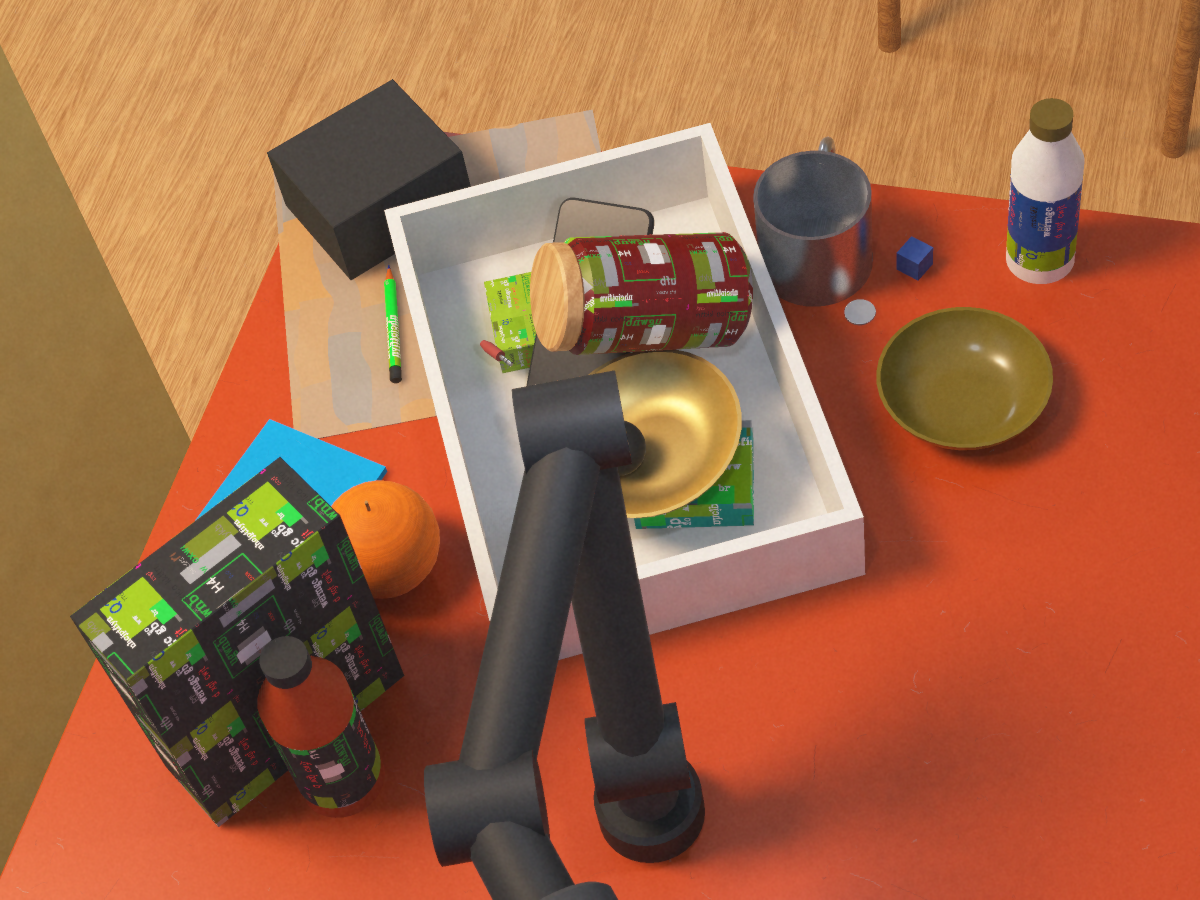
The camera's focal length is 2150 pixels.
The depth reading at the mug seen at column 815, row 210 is 1.68m.
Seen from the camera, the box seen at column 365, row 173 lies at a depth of 1.69m.
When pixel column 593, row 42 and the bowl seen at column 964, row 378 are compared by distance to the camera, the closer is the bowl seen at column 964, row 378.
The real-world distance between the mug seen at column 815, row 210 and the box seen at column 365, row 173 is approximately 0.35m.
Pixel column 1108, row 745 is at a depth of 1.41m.
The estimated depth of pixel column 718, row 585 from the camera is 1.47m.
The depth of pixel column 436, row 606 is 1.53m.
